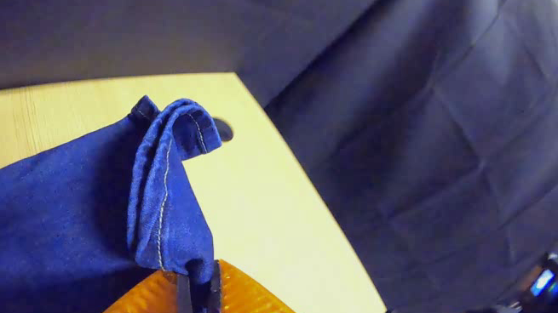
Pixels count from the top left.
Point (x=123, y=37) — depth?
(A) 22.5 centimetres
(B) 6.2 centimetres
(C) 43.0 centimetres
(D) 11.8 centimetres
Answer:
A
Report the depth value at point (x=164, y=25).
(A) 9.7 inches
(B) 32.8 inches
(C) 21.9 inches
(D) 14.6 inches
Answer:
A
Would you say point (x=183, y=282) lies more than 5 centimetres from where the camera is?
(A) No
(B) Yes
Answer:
B
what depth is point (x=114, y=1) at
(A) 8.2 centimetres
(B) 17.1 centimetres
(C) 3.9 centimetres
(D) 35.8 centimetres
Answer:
B
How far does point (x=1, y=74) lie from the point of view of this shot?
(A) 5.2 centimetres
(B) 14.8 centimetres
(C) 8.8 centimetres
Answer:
B
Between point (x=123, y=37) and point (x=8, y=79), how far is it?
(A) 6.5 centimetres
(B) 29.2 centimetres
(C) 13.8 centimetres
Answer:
C
